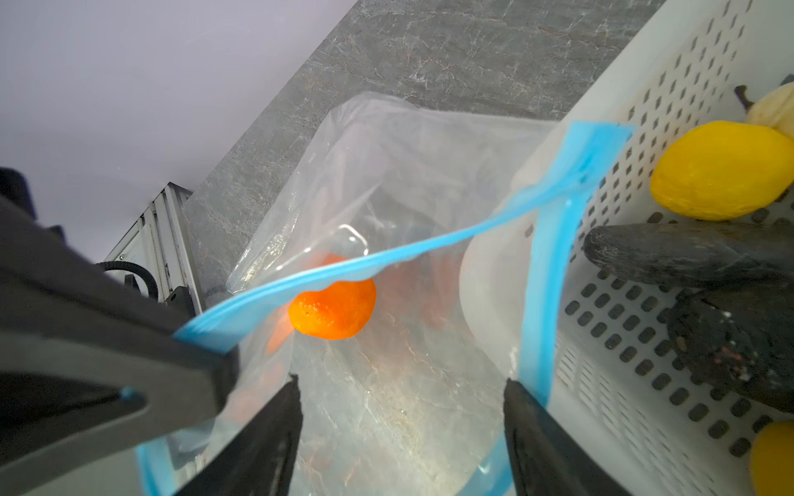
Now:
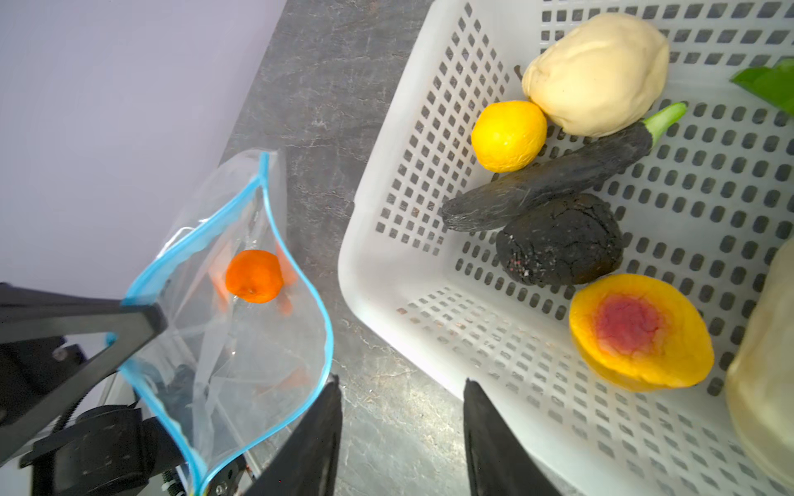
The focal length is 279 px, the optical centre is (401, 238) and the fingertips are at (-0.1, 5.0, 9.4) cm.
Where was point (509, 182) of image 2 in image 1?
[713, 234]
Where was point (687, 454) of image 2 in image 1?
out of view
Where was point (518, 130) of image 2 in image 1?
[763, 168]
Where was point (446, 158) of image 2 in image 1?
[623, 172]
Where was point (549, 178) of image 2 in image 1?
[780, 250]
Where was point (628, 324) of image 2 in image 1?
out of view
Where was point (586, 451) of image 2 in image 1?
out of view
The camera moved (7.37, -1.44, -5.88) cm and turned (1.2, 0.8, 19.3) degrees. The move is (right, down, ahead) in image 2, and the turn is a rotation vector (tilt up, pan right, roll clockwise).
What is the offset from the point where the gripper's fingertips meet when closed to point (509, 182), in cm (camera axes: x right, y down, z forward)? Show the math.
In image 1: (713, 234)
Lens distortion: small
With the camera's turn undone = (713, 234) rotated by (-1.2, -0.8, -19.3) degrees = (686, 139)
Parallax in x = 686 - 509 = 177 px
Pixels from centre = 686 - 401 = 285 px
Depth = (focal length * move right - pixels from centre * move ahead) / parallax = (279 * 7.37 - 285 * (-5.88)) / 177 = (2056.23 - (-1675.8)) / 177 = 3732.03 / 177 = 21.1 cm
Right of the camera ~ 8.1 cm
Down from the camera ~ -3.9 cm
From the fingertips = (right, down, depth) - fingertips = (8.1, -3.9, 21.1) - (-0.1, 5.0, 9.4) = (8.2, -8.9, 11.7) cm
Is that point where the fingertips would close? no
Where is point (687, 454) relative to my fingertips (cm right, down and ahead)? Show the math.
In image 1: out of view, so can't triangulate
Depth ~ 13.8 cm
Right of the camera ~ 14.2 cm
Down from the camera ~ 10.1 cm
From the fingertips = (right, down, depth) - fingertips = (14.2, 10.1, 13.8) - (-0.1, 5.0, 9.4) = (14.3, 5.1, 4.4) cm
Is that point where the fingertips would close? no
